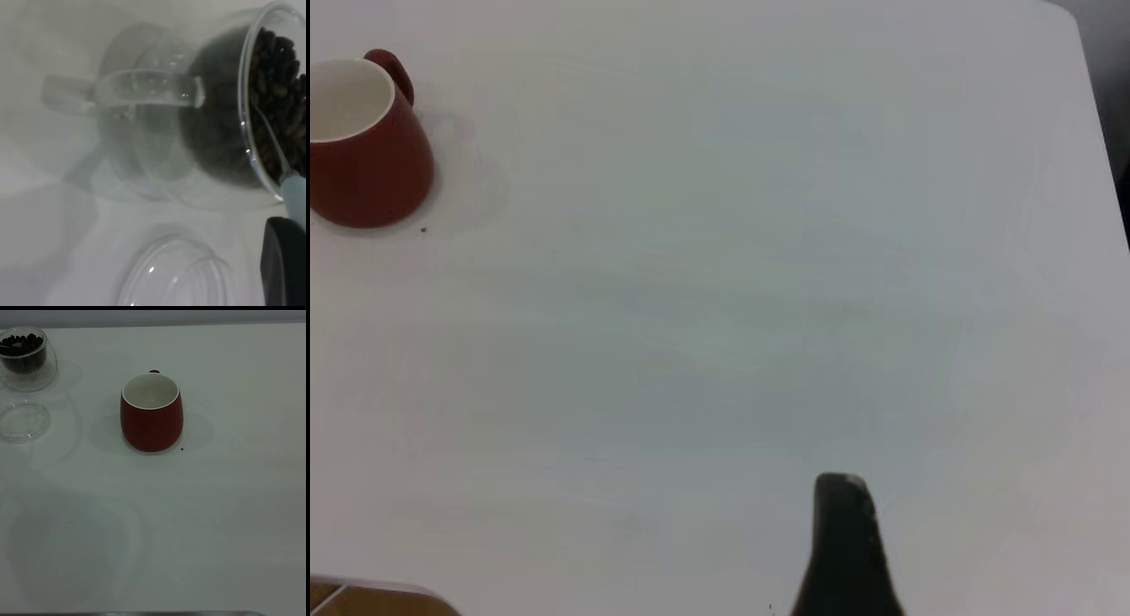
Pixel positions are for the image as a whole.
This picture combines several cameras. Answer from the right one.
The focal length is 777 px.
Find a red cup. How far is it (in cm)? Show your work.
Position in the image: (368, 167)
Opposite edges: (372, 50), (372, 228)
Span in pixels = 228 − 50 = 178 px
True span ≈ 12.4 cm
Depth = focal length × true span / span in pixels = 777 × 12.4 / 178 = 54.1 cm
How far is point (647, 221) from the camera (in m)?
0.575
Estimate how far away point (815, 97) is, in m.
0.642
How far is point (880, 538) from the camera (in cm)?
46.4
